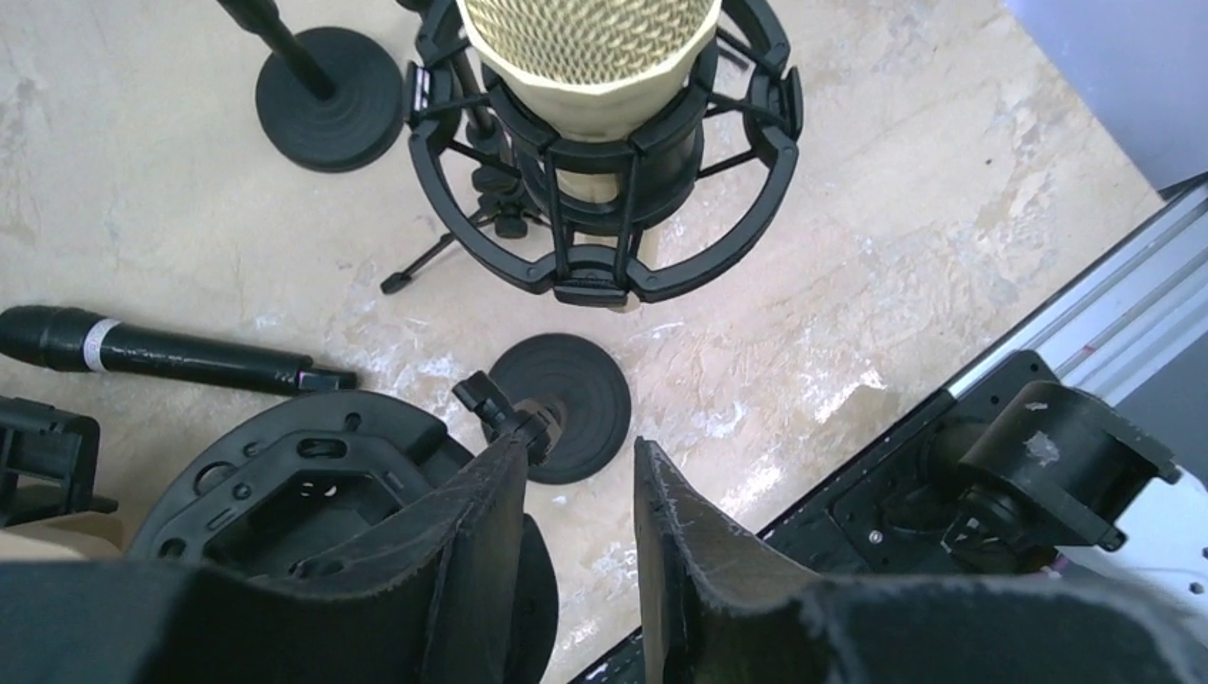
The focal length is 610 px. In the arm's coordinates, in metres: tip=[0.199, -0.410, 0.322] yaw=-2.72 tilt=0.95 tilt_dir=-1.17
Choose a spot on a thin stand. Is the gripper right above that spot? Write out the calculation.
Thin stand: pixel (329, 84)
Where the gripper would land: (589, 425)
Gap right in the picture ≈ -0.189 m
Gap up in the picture ≈ 0.245 m
Picture right, in the arm's axes = (cos(yaw), sin(yaw)) = (cos(-2.72), sin(-2.72)) = (-0.912, -0.409)
Picture up, in the arm's axes = (-sin(yaw), cos(yaw)) = (0.409, -0.912)
Move = gap right × picture right + gap up × picture up = -0.189 × (-0.912, -0.409) + 0.245 × (0.409, -0.912) = (0.273, -0.146) m
New position = tip + move = (0.199, -0.410) + (0.273, -0.146) = (0.472, -0.556) m
Distance to move = √(0.273² + (-0.146)²) = 0.310 m
Lined up (within 0.02 m)? 0.310 ≥ 0.02, so no
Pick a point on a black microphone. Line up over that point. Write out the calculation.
Black microphone: pixel (60, 338)
Where the gripper would land: (589, 425)
Gap right in the picture ≈ -0.356 m
Gap up in the picture ≈ 0.058 m
Picture right, in the arm's axes = (cos(yaw), sin(yaw)) = (cos(-2.72), sin(-2.72)) = (-0.912, -0.409)
Picture up, in the arm's axes = (-sin(yaw), cos(yaw)) = (0.409, -0.912)
Move = gap right × picture right + gap up × picture up = -0.356 × (-0.912, -0.409) + 0.058 × (0.409, -0.912) = (0.348, 0.093) m
New position = tip + move = (0.199, -0.410) + (0.348, 0.093) = (0.547, -0.317) m
Distance to move = √(0.348² + 0.093²) = 0.360 m
Lined up to begin with (within 0.02 m)? 0.360 ≥ 0.02, so no
